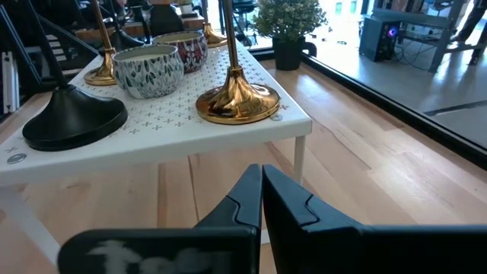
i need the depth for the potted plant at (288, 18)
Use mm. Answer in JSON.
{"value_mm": 556}
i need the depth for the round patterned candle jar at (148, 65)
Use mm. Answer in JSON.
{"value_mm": 194}
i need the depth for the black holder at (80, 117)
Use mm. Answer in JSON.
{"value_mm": 163}
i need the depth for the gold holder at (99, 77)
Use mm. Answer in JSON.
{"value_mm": 259}
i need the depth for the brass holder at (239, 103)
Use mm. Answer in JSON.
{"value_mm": 175}
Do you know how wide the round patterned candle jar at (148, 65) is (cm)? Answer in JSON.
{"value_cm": 5.6}
